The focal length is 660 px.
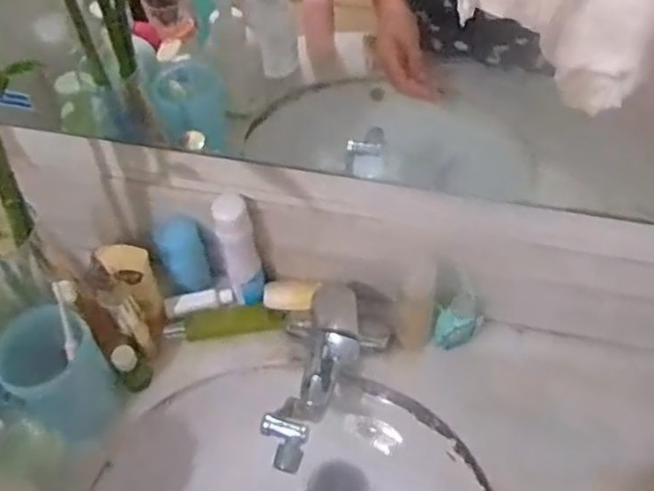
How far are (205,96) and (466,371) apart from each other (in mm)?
488

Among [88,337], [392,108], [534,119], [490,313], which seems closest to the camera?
[88,337]

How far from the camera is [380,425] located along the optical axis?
0.830 metres

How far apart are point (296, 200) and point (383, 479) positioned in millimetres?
363

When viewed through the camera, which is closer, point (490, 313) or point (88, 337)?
point (88, 337)

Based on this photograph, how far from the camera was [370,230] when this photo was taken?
2.503ft

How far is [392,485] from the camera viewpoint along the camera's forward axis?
806 millimetres

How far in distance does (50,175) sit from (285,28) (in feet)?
1.530

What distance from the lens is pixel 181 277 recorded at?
76.9 centimetres

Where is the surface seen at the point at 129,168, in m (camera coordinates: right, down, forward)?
(-0.209, -0.082, 0.699)

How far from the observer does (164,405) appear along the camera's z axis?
30.01 inches

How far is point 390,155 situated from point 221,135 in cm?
28.4

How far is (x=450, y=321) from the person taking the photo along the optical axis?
70.9 cm

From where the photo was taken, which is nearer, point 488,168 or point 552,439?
point 552,439

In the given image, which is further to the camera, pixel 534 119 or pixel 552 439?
pixel 534 119

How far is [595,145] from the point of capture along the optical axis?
2.936 feet

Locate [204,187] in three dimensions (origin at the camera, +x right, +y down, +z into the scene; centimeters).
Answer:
(-13.1, -6.3, 70.7)

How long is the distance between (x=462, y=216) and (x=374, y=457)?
0.320m

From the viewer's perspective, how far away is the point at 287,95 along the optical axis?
1.042 m

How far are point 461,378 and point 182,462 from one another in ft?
1.100

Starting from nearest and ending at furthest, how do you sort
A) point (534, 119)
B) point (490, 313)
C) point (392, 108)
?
1. point (490, 313)
2. point (534, 119)
3. point (392, 108)

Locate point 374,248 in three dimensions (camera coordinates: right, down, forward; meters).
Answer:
(0.056, 0.003, 0.776)

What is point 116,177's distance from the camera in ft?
2.348
